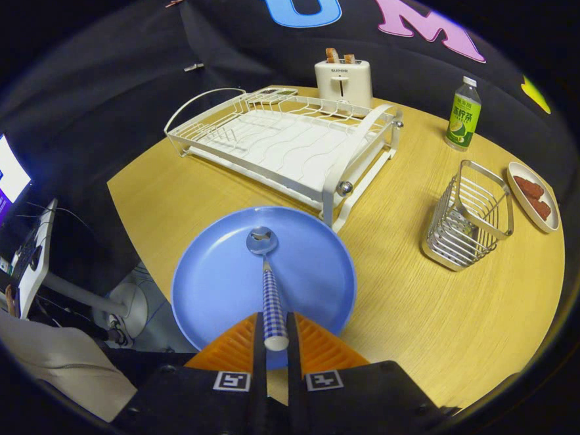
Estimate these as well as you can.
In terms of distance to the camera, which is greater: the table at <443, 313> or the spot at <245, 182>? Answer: the spot at <245, 182>
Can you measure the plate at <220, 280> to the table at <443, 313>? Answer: 253 millimeters
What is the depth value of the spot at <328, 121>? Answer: 395 millimeters
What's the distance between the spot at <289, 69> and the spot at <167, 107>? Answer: 545 millimeters
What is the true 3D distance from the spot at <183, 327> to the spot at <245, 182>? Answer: 252 millimeters
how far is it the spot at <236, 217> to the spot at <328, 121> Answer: 304 millimeters
